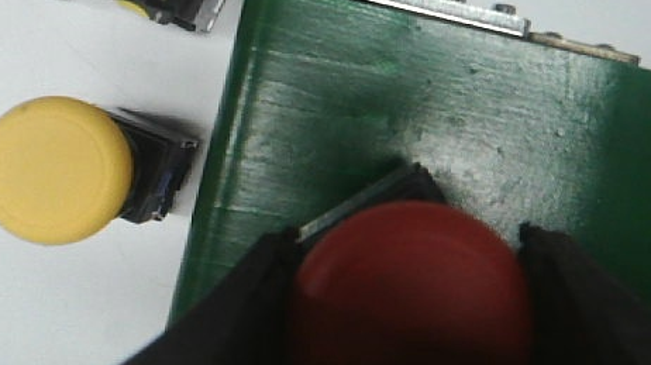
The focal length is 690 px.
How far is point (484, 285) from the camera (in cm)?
11.1
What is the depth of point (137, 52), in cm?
25.4
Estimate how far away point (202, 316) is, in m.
0.092
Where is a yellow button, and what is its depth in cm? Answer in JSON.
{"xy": [57, 159], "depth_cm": 18.0}
